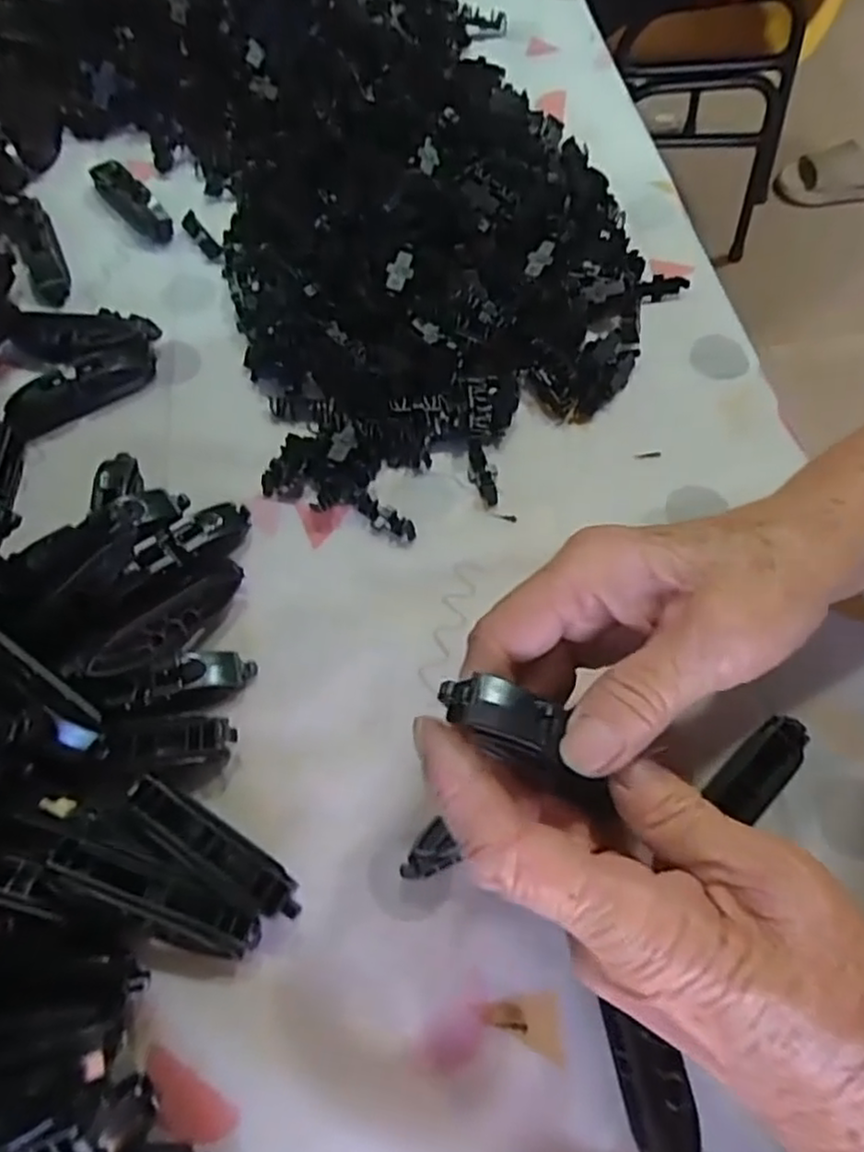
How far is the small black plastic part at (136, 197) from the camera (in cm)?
41.9
